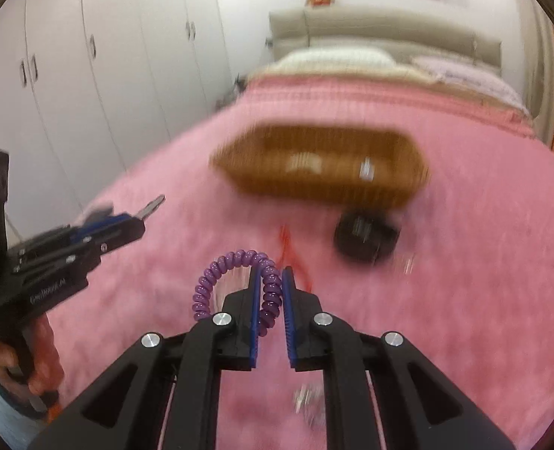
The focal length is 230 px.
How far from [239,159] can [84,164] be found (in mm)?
999

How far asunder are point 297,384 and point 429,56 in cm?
185.9

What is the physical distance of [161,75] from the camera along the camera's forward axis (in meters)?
1.103

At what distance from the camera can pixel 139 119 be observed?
106.2 centimetres

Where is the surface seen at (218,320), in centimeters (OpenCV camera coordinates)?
(-2.2, 3.6, 7.9)

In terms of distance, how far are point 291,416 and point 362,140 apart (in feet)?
1.270

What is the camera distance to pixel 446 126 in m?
0.517

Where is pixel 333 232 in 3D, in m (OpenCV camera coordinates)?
(0.063, 0.009, 0.255)

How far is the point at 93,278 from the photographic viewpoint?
0.777ft

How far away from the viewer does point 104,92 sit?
2.566 ft

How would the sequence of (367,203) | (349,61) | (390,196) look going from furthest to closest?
1. (349,61)
2. (367,203)
3. (390,196)

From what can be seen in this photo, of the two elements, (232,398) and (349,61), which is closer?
(232,398)

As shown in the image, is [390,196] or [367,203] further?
[367,203]

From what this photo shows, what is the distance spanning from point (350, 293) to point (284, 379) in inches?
3.74

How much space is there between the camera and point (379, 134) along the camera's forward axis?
338 mm

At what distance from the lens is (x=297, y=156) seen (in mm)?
388

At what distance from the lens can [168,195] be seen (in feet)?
1.203

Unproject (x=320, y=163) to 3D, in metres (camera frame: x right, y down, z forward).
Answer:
(0.069, -0.098, 0.356)

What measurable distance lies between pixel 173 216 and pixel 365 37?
5.622ft

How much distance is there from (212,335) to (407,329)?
0.164 meters

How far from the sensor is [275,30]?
50.60 inches

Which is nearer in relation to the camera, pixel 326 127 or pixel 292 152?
pixel 326 127

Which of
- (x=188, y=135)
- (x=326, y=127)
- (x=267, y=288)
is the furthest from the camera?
(x=188, y=135)
